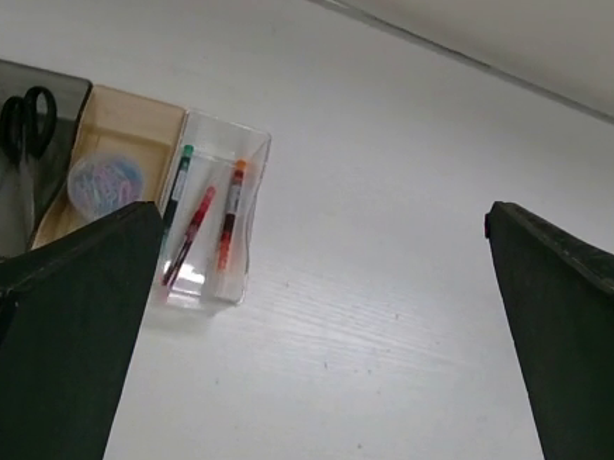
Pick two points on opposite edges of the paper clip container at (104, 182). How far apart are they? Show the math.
Real size ≈ 5.8 cm
Edge pixels: (69, 197), (138, 167)
Apparent size = sqrt((138 - 69)^2 + (197 - 167)^2) = 75 px
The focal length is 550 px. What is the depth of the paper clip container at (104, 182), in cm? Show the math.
Distance = focal length * real size / apparent size = 550 * 5.8 / 75 = 42.5 cm
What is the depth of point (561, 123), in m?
0.774
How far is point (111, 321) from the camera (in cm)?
11.9
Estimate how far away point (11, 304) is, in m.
0.084
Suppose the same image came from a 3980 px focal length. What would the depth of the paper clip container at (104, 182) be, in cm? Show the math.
Distance = focal length * real size / apparent size = 3980 * 5.8 / 75 = 307.8 cm
